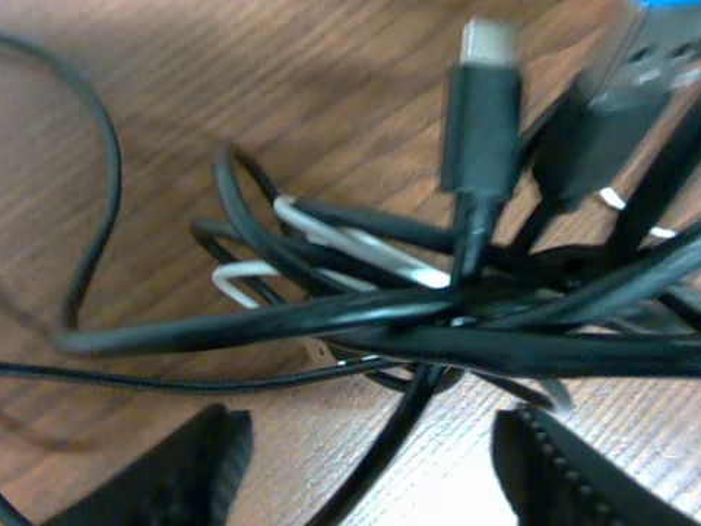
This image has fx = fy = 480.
(1) How far does the camera sit from the surface at 555,53 in cm? Roughly is fine.
Solution: 21 cm
(2) camera to the surface at 444,332 longer than camera to the surface at 647,469?
Solution: no
(3) Depth to the surface at 608,370, please. (Unit: cm) Roughly is fine.
Solution: 6 cm
